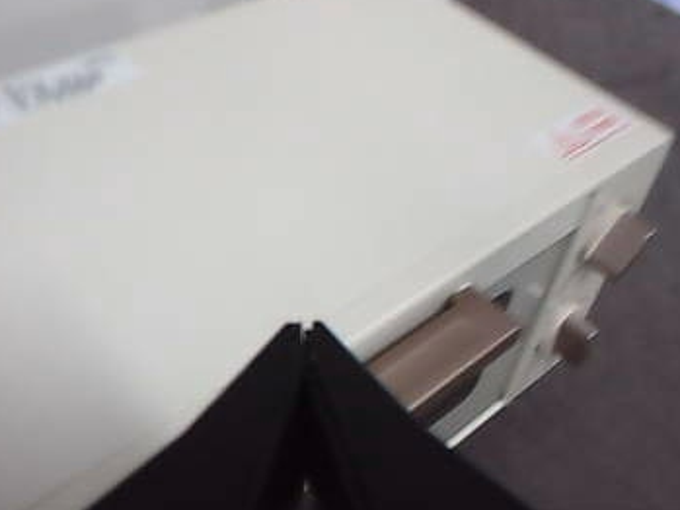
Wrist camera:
Input: What distance separates the surface at column 12, row 473 from the camera? Use a full sentence.
Output: Looking through the camera, the surface at column 12, row 473 is about 263 millimeters away.
Input: Please report the distance between the lens and the beige handle at column 443, row 361. Use a full sentence.
Output: Measured from the camera, the beige handle at column 443, row 361 is 331 millimeters away.
Input: Which is closer to the camera if you compare the surface at column 667, row 90 and the surface at column 456, row 104? Use a full sentence.
Output: Of the surface at column 667, row 90 and the surface at column 456, row 104, the camera is closer to the surface at column 456, row 104.
Input: What's the range from the camera to the surface at column 626, row 166? Use a full sentence.
Output: The camera is separated from the surface at column 626, row 166 by 408 millimeters.
